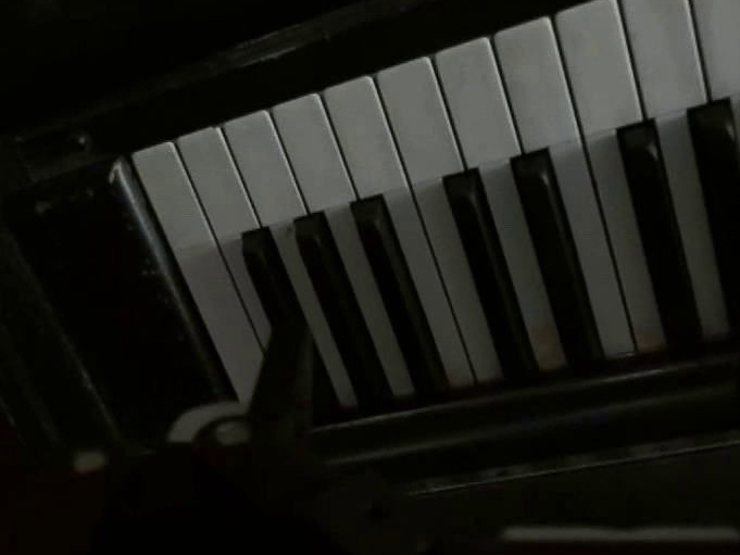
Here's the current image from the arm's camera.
> If I'm looking through this camera, how far away is the spot at (0, 150), in cm? A rough figure will do. Answer in a sentence.
Its depth is about 38 cm.
> Check which of the spot at (323, 246) and the spot at (656, 60) is farther from the camera. Answer in a sentence.
I think the spot at (323, 246).
> Would the spot at (170, 223) be more than 20 cm from the camera in this shot? Answer yes or no.
yes
> How far off is the spot at (530, 73) from whoever took this picture, in cm? A rough figure will do. Tell me briefly.
30 cm or so.
